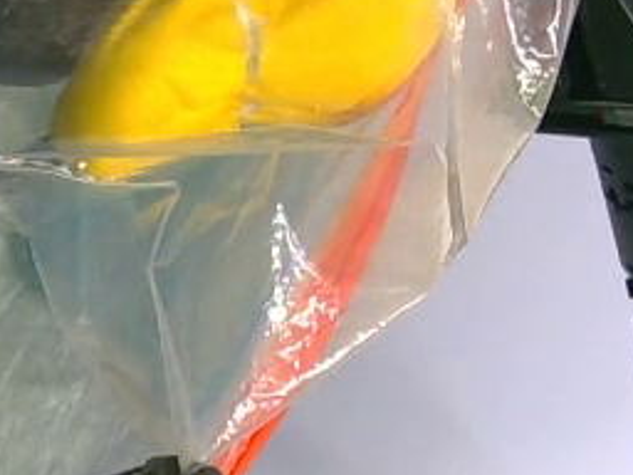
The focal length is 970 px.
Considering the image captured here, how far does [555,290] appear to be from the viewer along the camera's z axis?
2.728 feet

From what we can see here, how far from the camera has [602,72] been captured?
0.320m

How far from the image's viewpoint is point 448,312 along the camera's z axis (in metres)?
0.836

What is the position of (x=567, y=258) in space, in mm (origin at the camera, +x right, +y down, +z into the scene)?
(208, 20, 834)

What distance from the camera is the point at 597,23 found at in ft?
1.022

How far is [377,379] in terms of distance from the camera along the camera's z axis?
32.85 inches

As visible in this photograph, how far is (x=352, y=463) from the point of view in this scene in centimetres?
82.9

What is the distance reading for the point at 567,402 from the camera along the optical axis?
81.9cm

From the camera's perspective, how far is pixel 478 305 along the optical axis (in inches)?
32.87

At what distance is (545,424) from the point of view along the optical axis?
818mm

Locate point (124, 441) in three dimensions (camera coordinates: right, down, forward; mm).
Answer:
(-139, 148, 683)

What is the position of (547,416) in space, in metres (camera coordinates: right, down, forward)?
(0.193, 0.151, 0.819)

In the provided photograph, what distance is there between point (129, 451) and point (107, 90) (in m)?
0.595
